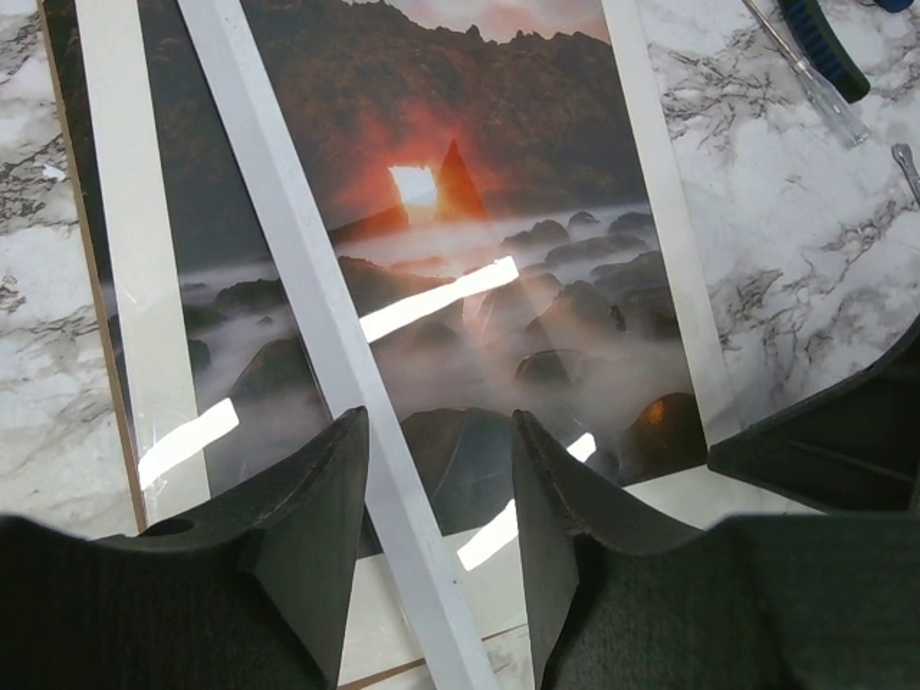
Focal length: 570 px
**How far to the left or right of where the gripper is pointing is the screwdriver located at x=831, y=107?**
Best guess: 262 mm right.

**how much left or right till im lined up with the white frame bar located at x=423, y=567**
Roughly 13 mm left for the white frame bar located at x=423, y=567.

